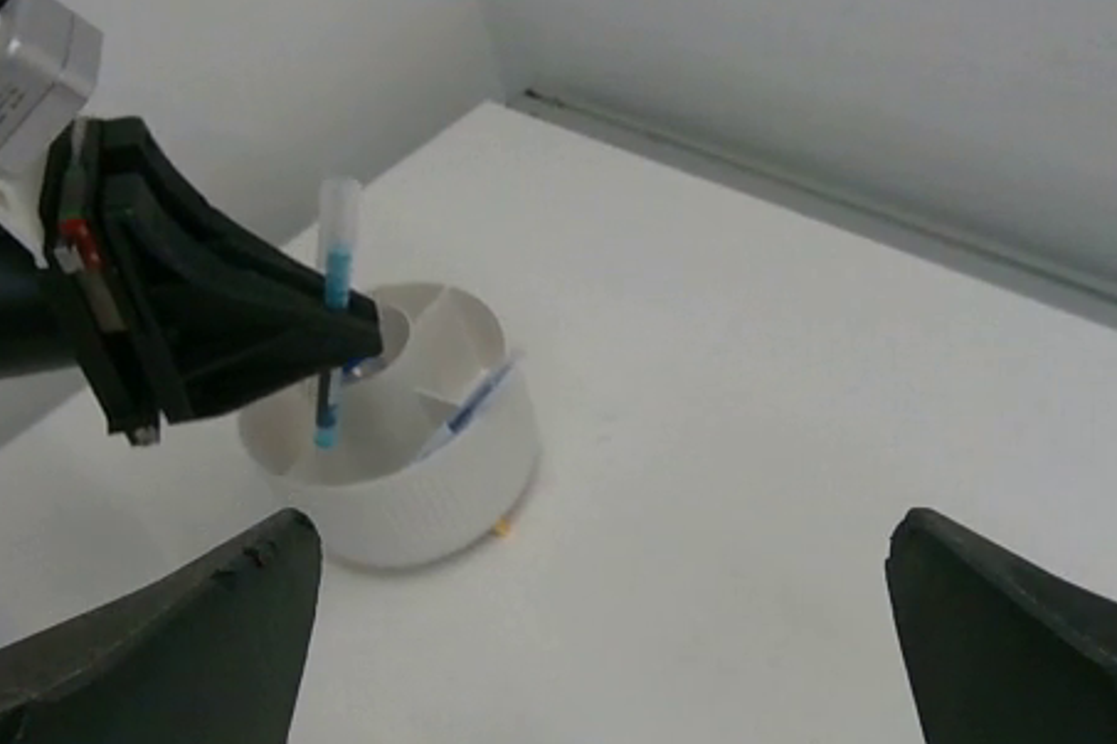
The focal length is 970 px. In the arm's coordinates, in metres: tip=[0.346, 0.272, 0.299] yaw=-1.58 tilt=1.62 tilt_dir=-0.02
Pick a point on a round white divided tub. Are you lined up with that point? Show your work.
Round white divided tub: at (420, 496)
Spot straight below the gripper: below the picture
Gap right in the picture ≈ -0.136 m
Gap up in the picture ≈ 0.208 m
Picture right, in the arm's axes = (cos(yaw), sin(yaw)) = (cos(-1.58), sin(-1.58)) = (-0.009, -1.000)
Picture up, in the arm's axes = (-sin(yaw), cos(yaw)) = (1.000, -0.009)
Move = gap right × picture right + gap up × picture up = -0.136 × (-0.009, -1.000) + 0.208 × (1.000, -0.009) = (0.209, 0.134) m
Goal = tip + move = (0.346, 0.272) + (0.209, 0.134) = (0.555, 0.406) m
Length of the move = √(0.209² + 0.134²) = 0.248 m
Lined up (within 0.02 m)? 0.248 ≥ 0.02, so no
